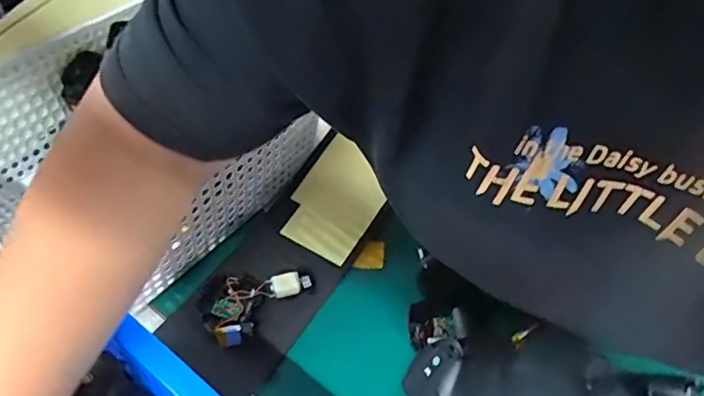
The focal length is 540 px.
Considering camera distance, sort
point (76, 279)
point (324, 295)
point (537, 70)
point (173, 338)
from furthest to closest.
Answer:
point (324, 295) → point (173, 338) → point (76, 279) → point (537, 70)

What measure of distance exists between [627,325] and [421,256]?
0.255m

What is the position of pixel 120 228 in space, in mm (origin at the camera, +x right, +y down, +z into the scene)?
(-123, 16, 287)

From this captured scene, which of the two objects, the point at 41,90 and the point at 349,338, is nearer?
the point at 349,338

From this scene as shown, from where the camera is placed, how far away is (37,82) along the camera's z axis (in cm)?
55.7

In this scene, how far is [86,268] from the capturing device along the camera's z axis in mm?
282

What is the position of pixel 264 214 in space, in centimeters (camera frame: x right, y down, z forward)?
(-9.3, 1.7, 57.1)

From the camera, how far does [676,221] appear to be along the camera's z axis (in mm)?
237

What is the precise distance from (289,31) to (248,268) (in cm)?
34.1

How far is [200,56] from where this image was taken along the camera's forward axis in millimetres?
253

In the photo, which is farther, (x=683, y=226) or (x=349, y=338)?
(x=349, y=338)

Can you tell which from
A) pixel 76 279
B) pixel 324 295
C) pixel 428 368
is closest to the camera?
pixel 76 279

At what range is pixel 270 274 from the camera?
0.526 metres

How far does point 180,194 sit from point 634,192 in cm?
24.2

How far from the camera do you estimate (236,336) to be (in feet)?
1.538

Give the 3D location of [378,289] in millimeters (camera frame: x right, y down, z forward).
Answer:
(26, 90, 531)

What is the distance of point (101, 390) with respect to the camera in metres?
0.349

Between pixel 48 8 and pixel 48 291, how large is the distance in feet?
1.320

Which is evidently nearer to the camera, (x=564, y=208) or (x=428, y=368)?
(x=564, y=208)

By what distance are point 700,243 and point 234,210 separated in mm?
395

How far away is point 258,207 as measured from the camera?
22.27 inches

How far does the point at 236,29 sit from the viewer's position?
237 millimetres

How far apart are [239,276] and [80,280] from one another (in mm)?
246
